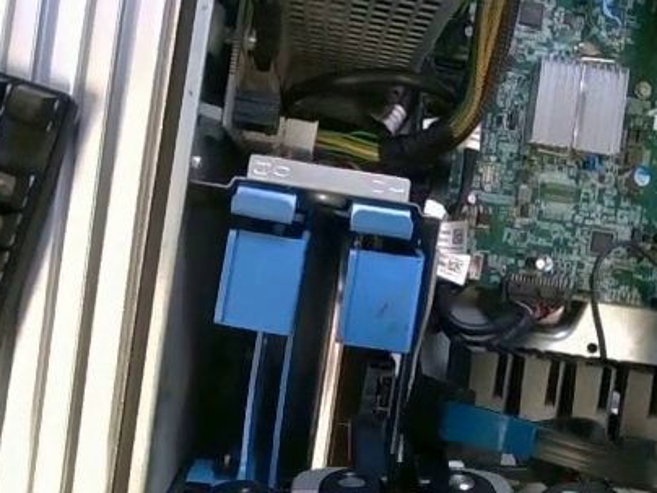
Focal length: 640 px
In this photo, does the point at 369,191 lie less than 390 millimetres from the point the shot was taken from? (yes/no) Yes.
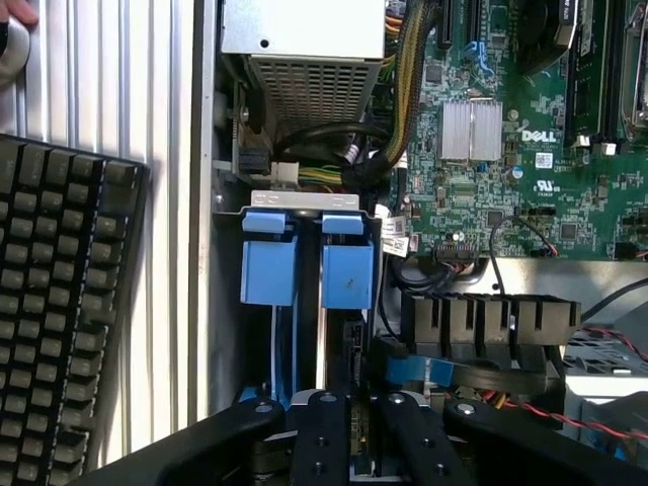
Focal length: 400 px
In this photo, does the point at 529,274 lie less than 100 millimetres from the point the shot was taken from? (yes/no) No.
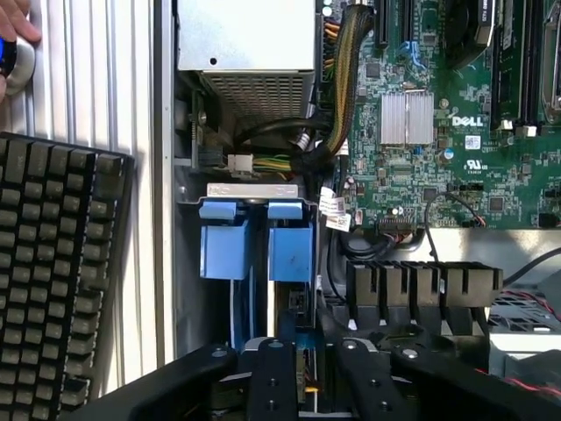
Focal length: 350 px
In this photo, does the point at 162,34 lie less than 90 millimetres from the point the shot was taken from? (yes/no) No.
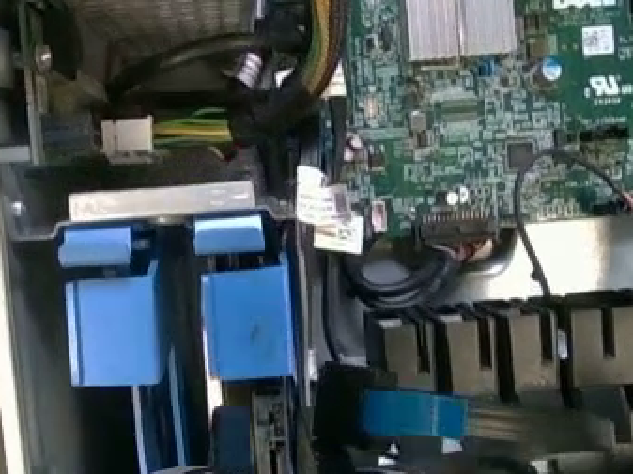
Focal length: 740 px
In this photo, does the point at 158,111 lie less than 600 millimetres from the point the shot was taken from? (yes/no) Yes.
